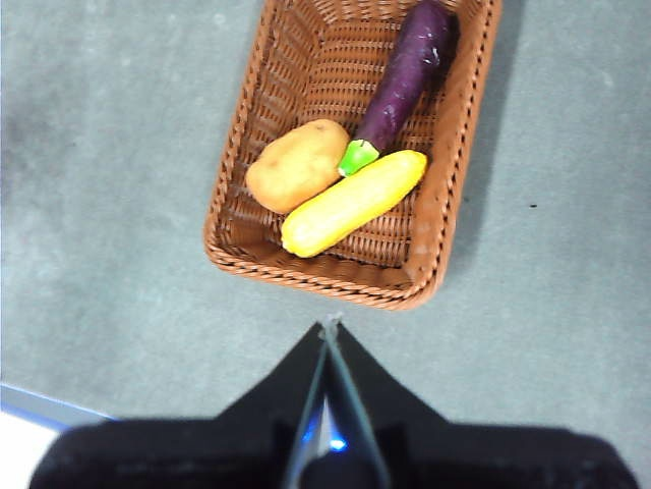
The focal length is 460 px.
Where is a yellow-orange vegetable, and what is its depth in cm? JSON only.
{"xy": [353, 202], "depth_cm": 35.7}
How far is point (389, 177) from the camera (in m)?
0.359
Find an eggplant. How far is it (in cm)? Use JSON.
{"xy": [406, 72], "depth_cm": 36.2}
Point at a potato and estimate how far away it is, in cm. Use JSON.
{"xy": [297, 164], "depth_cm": 35.2}
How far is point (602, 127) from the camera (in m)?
0.378
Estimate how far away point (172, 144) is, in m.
0.459
